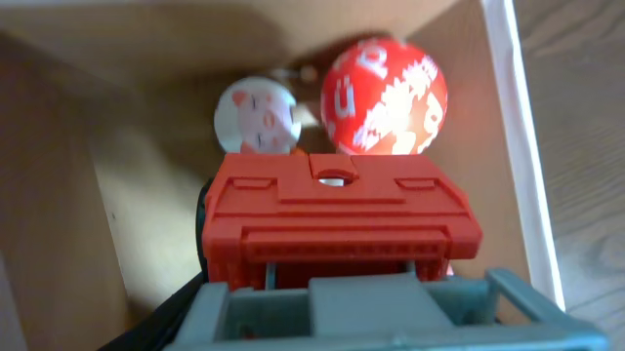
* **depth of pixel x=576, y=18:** 291 mm
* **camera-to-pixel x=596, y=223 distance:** 298 mm
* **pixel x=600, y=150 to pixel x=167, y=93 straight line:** 377 mm
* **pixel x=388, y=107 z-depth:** 147 mm
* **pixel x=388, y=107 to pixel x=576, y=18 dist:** 279 mm
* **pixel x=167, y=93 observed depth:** 178 mm
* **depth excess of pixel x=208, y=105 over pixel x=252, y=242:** 113 mm
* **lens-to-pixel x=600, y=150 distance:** 301 mm
